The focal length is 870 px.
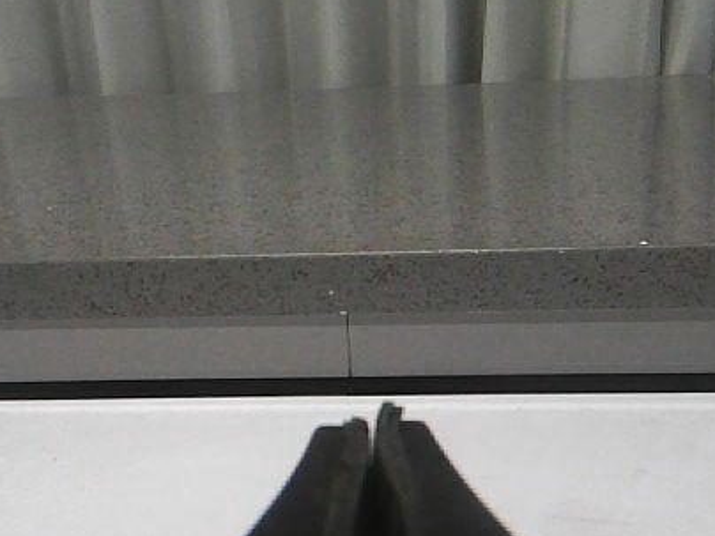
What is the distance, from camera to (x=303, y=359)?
1.820 feet

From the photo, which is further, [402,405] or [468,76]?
[468,76]

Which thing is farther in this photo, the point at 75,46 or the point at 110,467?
the point at 75,46

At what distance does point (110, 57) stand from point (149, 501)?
782 millimetres

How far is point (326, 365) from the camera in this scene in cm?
55.5

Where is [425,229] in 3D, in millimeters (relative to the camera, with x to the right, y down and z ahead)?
(43, -25, 552)

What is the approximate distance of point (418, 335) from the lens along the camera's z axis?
1.764 feet

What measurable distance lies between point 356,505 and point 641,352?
0.463 m

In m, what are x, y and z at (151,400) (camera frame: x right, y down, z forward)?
(-0.133, 0.085, 0.560)

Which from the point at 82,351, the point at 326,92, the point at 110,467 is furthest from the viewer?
the point at 326,92

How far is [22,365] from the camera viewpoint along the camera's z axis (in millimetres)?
570

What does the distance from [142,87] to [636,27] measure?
619mm

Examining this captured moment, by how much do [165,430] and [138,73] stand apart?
2.353ft

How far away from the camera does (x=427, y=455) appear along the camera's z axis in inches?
4.27

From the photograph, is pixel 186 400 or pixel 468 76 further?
pixel 468 76

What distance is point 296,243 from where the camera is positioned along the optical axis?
21.14 inches

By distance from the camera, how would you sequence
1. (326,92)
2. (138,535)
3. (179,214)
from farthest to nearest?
(326,92), (179,214), (138,535)

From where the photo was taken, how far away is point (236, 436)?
51.3cm

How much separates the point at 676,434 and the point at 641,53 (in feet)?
2.219

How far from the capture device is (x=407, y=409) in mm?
531

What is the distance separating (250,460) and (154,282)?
0.126m

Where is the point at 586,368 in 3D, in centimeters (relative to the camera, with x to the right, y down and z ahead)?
(14.2, 6.3, 53.7)

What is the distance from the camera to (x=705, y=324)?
1.695 feet
